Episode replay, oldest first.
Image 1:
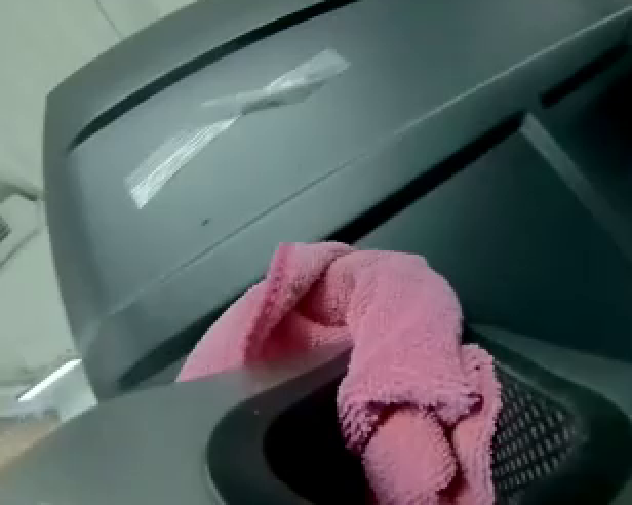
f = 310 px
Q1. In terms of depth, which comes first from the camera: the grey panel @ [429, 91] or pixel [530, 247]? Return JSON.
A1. {"estimate": "pixel [530, 247]"}

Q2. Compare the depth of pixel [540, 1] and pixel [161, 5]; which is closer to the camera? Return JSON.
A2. {"estimate": "pixel [540, 1]"}

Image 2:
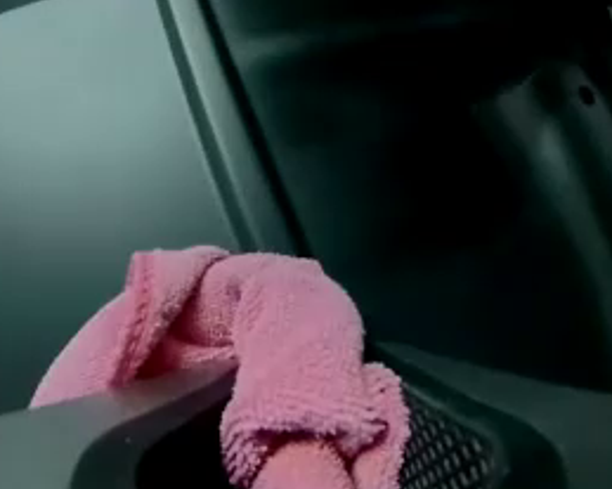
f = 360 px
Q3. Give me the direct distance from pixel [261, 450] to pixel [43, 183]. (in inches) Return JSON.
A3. {"estimate_in": 4.9}

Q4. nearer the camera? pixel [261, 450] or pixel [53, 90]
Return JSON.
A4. {"estimate": "pixel [261, 450]"}

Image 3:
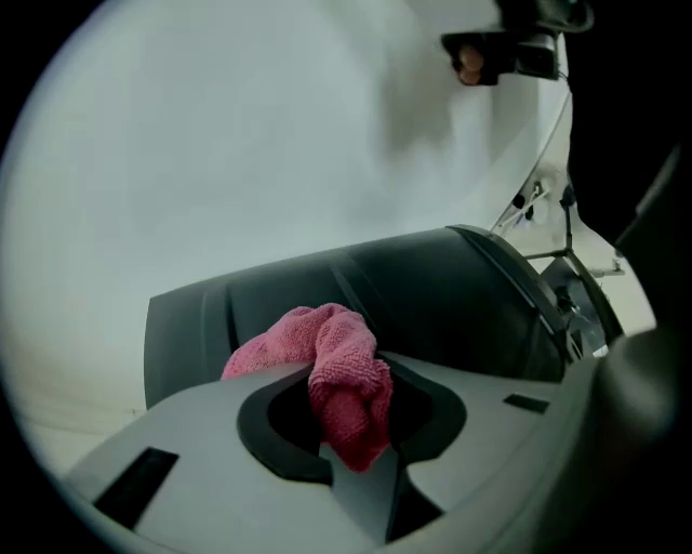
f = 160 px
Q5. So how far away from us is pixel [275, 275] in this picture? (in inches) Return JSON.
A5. {"estimate_in": 6.3}

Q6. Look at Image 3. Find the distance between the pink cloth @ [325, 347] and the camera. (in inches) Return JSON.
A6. {"estimate_in": 3.8}

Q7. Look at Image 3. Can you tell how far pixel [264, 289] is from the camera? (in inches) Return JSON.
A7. {"estimate_in": 5.9}

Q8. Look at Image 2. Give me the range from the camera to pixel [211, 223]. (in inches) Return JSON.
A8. {"estimate_in": 5.3}

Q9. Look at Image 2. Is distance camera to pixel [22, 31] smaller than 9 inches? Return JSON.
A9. {"estimate": true}

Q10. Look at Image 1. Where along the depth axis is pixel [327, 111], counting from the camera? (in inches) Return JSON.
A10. {"estimate_in": 6.0}

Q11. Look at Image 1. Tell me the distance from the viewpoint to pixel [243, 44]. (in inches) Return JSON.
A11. {"estimate_in": 7.0}

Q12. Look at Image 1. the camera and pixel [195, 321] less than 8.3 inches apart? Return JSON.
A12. {"estimate": true}

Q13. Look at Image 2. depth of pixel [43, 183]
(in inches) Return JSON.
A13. {"estimate_in": 4.8}

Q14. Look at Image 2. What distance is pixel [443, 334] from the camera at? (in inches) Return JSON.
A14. {"estimate_in": 5.8}

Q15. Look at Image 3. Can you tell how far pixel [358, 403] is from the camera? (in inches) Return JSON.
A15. {"estimate_in": 3.1}

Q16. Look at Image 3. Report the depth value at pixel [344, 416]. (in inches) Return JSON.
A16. {"estimate_in": 3.0}

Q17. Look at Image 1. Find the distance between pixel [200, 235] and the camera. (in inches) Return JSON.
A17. {"estimate_in": 5.9}

